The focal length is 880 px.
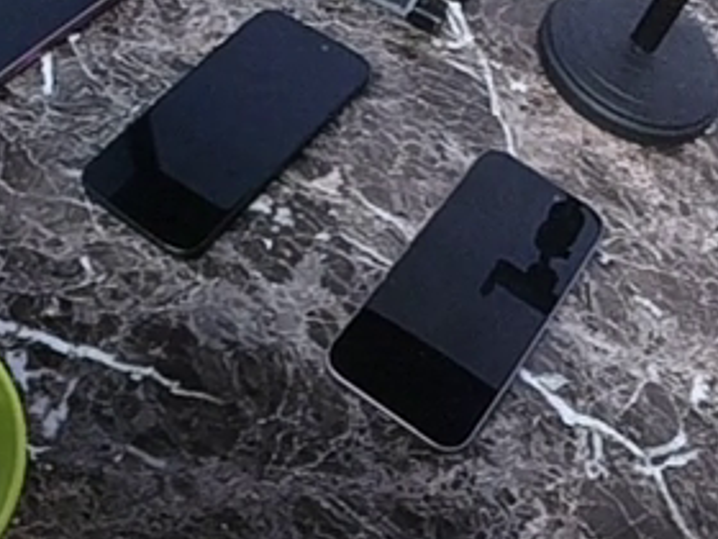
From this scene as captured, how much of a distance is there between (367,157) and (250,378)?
12.8 cm

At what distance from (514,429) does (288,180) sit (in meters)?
0.154

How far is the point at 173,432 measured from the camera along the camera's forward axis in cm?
34.4

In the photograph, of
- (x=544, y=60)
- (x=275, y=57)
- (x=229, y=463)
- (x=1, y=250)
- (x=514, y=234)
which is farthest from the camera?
(x=544, y=60)

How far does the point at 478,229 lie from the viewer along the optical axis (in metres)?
0.401

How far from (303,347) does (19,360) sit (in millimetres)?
121

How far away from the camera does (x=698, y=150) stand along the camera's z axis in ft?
1.519

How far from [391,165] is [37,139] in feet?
0.564

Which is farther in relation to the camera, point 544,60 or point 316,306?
point 544,60

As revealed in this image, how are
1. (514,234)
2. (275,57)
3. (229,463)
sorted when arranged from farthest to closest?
(275,57)
(514,234)
(229,463)

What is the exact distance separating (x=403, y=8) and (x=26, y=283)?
0.811 ft

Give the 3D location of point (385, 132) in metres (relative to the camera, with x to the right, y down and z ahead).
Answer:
(0.014, -0.068, 0.434)

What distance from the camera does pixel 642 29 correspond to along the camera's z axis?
456 millimetres

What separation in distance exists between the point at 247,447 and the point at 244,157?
0.451 ft

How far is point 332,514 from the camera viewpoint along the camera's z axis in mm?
337

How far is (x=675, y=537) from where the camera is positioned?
0.354m

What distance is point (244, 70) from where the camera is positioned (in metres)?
0.430

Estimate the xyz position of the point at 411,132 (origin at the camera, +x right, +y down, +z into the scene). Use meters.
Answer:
(0.027, -0.068, 0.437)

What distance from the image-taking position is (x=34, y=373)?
0.347 metres

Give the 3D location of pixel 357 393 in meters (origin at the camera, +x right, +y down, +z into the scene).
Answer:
(0.000, 0.051, 0.361)

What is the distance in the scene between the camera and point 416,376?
0.365 metres

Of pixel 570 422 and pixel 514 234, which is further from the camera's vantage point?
pixel 514 234

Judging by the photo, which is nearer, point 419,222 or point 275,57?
point 419,222
